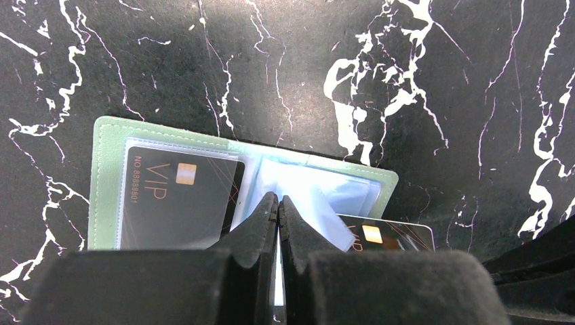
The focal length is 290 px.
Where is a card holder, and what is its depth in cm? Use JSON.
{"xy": [332, 187], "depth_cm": 16.5}
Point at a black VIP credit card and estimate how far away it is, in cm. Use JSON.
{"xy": [182, 185], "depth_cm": 14.8}
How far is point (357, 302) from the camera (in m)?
0.030
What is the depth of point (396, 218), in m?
0.192
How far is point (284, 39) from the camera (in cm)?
13.3
